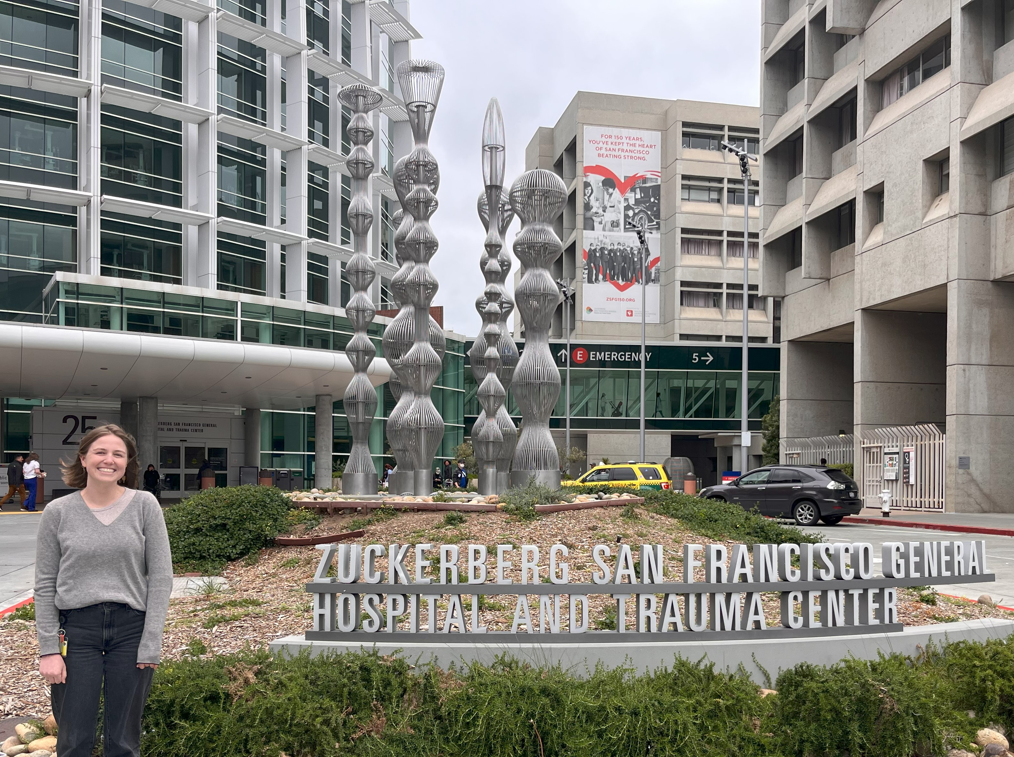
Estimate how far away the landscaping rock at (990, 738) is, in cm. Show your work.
Endpoints: (975, 738), (1008, 742)
Real size ≈ 19.8 cm
Apparent size = sqrt((1008 - 975)^2 + (742 - 738)^2) = 33 px
Focal length ≈ 950 px
Depth = focal length * real size / apparent size = 950 * 19.8 / 33 = 570.0 cm
